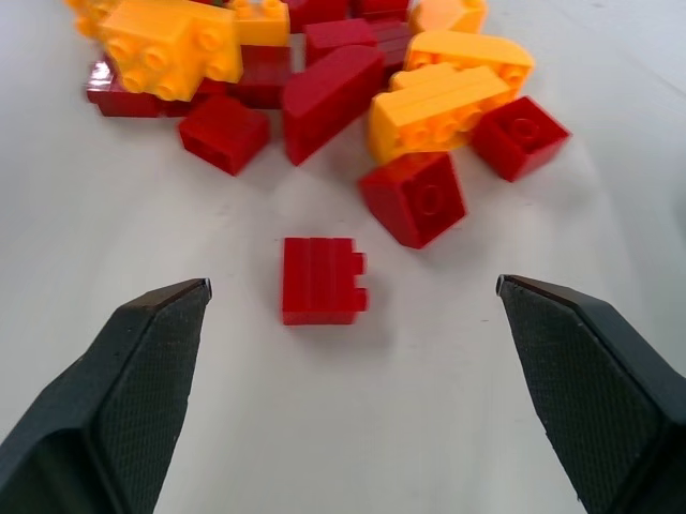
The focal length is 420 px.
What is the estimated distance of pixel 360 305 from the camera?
150 millimetres

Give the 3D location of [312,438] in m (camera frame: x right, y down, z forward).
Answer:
(-0.008, 0.061, 0.140)

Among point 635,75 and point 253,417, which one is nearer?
point 253,417

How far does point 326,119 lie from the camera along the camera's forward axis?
0.610 ft

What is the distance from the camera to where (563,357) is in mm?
76

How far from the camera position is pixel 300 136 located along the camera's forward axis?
0.587ft

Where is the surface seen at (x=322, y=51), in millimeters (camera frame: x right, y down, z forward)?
(-7, -96, 196)

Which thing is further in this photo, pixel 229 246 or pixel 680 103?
pixel 680 103

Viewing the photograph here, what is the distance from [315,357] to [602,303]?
100 millimetres

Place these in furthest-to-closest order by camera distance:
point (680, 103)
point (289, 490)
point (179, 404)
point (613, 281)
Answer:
point (680, 103) > point (613, 281) > point (289, 490) > point (179, 404)

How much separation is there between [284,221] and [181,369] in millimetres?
102

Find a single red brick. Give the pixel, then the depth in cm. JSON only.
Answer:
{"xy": [321, 282], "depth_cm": 15.2}

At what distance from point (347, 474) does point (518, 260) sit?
108mm

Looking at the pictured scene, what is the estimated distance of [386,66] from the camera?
202 mm

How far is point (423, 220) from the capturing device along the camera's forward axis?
16.8cm

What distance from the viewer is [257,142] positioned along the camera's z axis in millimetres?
189

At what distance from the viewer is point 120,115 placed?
0.644 ft

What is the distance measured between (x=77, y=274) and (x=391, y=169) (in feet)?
0.419
